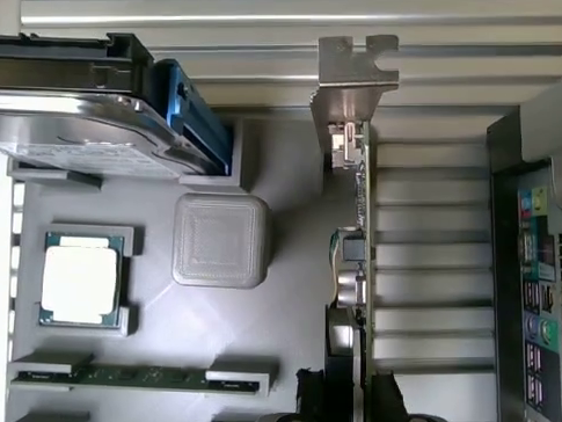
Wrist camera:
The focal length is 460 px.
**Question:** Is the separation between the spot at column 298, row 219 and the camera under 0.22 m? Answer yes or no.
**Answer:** No

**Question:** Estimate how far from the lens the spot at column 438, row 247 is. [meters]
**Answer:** 0.279

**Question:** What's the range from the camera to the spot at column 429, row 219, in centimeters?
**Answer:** 28.1

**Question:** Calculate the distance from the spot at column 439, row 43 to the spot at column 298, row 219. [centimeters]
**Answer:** 14.7

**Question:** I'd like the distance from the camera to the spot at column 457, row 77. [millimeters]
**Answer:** 287

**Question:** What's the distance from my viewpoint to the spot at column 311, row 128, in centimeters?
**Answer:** 28.4

